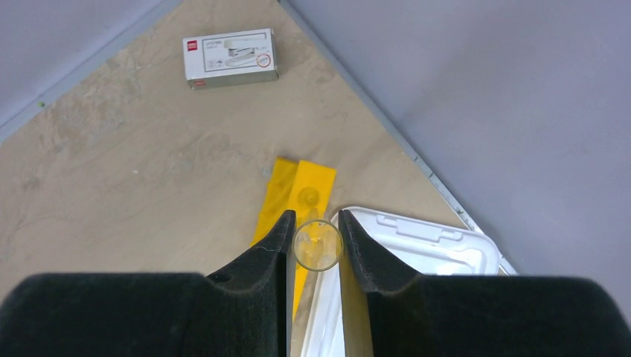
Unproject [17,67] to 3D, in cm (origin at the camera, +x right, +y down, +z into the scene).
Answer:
(-36.3, -13.9, 38.2)

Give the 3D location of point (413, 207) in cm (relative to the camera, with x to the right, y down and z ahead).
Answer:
(11.8, 3.1, 41.6)

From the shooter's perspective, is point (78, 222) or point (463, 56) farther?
point (78, 222)

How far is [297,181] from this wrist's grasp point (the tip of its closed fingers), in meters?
0.18

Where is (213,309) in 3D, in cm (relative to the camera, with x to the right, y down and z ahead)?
(-1.3, 1.5, 3.8)

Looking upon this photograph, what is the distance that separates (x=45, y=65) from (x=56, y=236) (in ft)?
0.72

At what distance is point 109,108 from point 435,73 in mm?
404

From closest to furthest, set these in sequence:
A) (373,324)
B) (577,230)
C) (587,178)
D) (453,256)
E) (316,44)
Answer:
(373,324), (587,178), (577,230), (453,256), (316,44)

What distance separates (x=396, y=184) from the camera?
16.46 inches

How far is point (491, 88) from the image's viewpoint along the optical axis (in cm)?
24.8

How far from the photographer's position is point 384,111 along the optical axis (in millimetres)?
437

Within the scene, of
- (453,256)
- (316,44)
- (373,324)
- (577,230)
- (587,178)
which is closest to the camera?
(373,324)

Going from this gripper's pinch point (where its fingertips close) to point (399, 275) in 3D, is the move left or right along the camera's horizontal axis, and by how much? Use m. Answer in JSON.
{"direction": "right", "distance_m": 0.020}

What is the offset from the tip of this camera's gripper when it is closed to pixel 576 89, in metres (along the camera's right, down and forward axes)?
(0.157, -0.073, 0.045)

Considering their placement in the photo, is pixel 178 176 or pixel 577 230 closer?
pixel 577 230

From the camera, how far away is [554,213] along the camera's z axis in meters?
0.29

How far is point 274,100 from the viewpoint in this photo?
423mm

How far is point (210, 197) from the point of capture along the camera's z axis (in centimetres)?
41.5

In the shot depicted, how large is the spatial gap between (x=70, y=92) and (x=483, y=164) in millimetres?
516

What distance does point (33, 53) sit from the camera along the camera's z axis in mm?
381

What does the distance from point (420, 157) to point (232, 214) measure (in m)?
0.26

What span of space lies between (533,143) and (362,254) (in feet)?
0.75

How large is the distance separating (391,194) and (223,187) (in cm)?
21.7

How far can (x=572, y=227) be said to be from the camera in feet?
0.92

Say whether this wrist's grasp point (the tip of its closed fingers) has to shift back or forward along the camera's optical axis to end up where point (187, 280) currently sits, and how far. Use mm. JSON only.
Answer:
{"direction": "back", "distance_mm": 115}

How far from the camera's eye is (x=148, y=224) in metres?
0.41

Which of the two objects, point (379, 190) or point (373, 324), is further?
point (379, 190)
